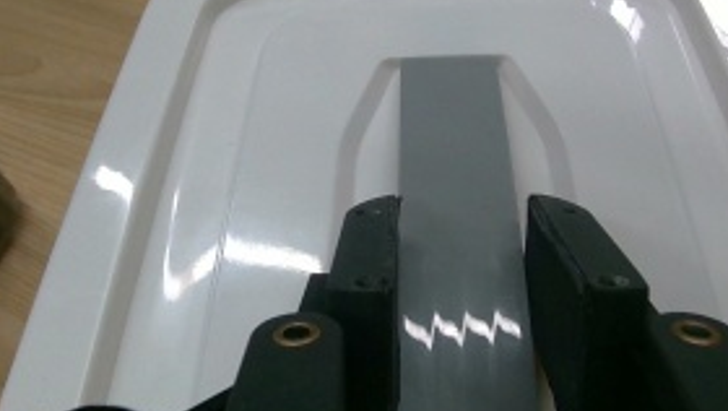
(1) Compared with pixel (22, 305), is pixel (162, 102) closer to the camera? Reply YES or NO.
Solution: YES
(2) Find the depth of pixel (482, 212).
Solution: By my estimate, pixel (482, 212) is 0.109 meters from the camera.
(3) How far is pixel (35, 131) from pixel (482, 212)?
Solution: Going straight from pixel (35, 131) to pixel (482, 212) covers 0.215 meters.
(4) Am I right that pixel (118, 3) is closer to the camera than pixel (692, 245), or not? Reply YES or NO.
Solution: NO
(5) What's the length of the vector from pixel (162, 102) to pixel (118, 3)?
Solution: Measured in 3D, the distance from pixel (162, 102) to pixel (118, 3) is 0.173 meters.
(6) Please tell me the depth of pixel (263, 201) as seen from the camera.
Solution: Seen from the camera, pixel (263, 201) lies at a depth of 0.144 meters.
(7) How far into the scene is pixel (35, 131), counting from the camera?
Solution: By my estimate, pixel (35, 131) is 0.250 meters from the camera.
